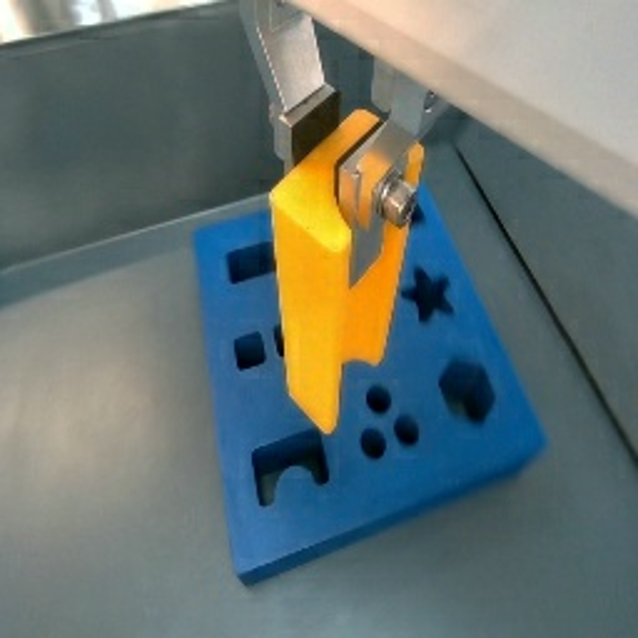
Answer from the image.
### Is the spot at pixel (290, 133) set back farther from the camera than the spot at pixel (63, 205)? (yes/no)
No

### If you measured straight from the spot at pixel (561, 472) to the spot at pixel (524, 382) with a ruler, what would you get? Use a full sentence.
The segment joining the spot at pixel (561, 472) and the spot at pixel (524, 382) has a length of 63 mm.

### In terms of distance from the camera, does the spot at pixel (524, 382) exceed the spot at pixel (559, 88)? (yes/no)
Yes

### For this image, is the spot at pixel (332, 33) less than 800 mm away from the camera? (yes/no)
Yes

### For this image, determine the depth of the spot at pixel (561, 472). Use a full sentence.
The spot at pixel (561, 472) is at a depth of 316 mm.

